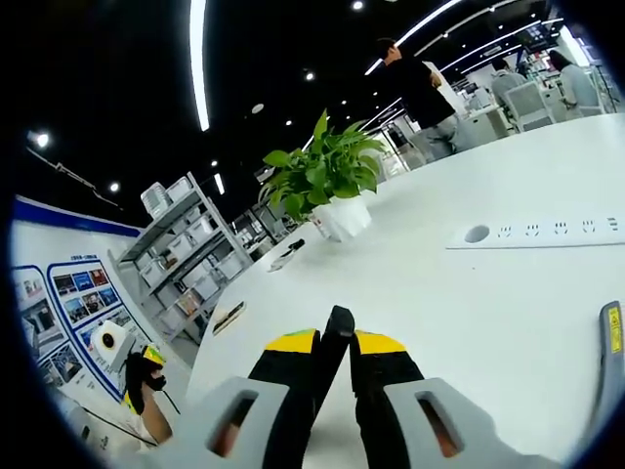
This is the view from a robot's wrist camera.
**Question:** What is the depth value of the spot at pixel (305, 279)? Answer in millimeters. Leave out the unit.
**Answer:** 523

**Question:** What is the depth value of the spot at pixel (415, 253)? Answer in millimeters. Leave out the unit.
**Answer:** 307

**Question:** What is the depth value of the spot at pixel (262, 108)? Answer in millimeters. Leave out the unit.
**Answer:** 2926

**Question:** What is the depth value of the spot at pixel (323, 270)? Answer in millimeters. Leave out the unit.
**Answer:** 499

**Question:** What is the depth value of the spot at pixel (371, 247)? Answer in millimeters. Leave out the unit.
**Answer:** 440

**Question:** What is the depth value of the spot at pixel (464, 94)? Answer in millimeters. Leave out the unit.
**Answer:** 3160

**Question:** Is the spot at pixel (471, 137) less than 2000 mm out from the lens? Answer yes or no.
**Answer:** yes

